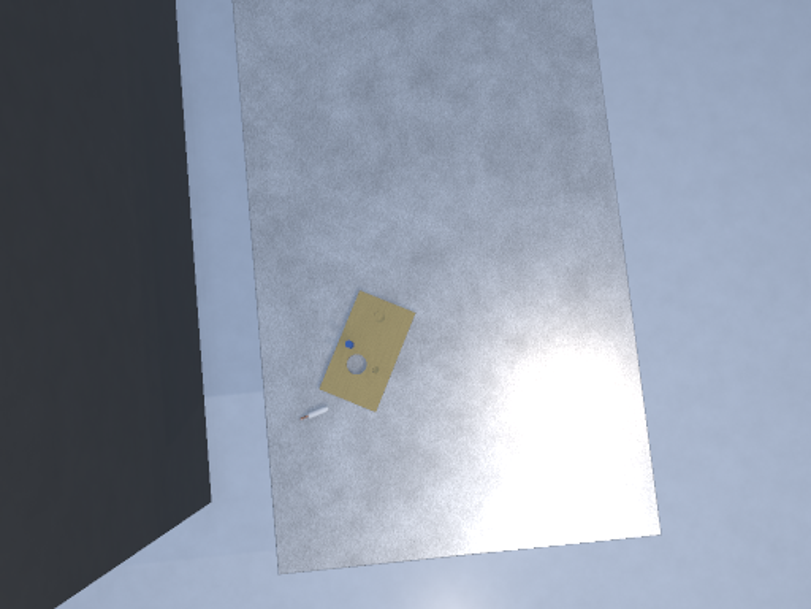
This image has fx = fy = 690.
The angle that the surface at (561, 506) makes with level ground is 0°.
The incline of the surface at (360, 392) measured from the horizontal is 0°.
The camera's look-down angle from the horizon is 85°.
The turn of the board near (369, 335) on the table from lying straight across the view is 68°.
